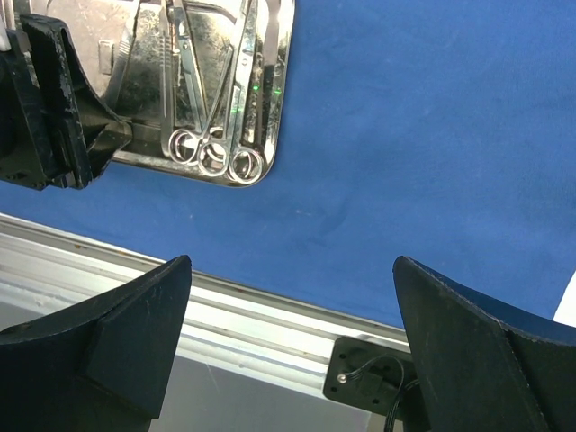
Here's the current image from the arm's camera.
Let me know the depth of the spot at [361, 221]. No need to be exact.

0.29 m.

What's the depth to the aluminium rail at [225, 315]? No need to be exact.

0.35 m.

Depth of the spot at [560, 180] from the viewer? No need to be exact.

0.24 m.

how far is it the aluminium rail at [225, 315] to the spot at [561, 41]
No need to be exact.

0.34 m.

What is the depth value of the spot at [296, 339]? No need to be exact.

0.34 m.

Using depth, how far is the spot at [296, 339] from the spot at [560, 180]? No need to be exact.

0.25 m.

